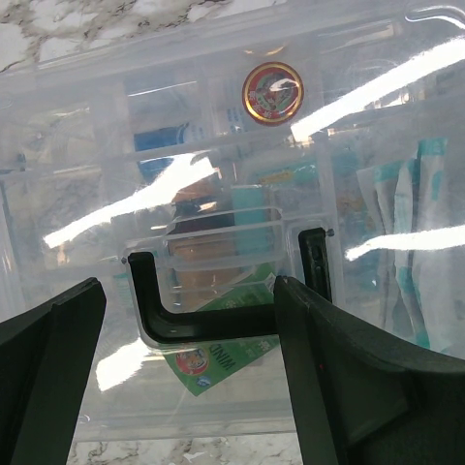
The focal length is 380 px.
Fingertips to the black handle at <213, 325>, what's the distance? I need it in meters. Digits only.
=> 0.022
